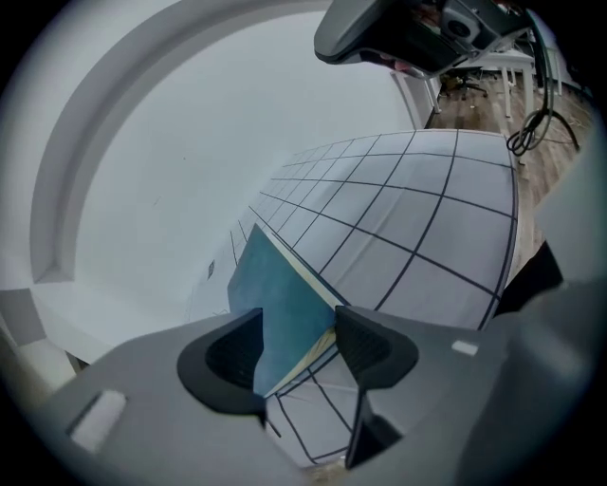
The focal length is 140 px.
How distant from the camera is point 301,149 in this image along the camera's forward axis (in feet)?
1.74

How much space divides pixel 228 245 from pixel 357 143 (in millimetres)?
461

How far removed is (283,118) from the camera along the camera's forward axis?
0.45m

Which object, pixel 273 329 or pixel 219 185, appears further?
pixel 219 185

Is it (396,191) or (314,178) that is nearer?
(396,191)

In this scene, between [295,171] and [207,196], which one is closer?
[295,171]

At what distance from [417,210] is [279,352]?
18.5cm

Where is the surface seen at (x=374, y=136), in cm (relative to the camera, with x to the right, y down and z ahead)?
(13.6, -20.2, 22.2)

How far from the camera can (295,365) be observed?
10.1 centimetres

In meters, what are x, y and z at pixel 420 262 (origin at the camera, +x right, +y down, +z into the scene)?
(0.085, 0.015, 0.086)

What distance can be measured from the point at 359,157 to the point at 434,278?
0.716 feet

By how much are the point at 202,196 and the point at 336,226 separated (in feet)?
1.60

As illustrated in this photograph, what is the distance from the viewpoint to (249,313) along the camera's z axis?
0.08 m

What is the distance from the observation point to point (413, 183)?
4.77 inches

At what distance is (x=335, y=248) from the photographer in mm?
149

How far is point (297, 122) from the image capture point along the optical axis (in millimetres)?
482

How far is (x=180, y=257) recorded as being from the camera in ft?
1.47

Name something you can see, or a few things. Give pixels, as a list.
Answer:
- notebook (285,305)
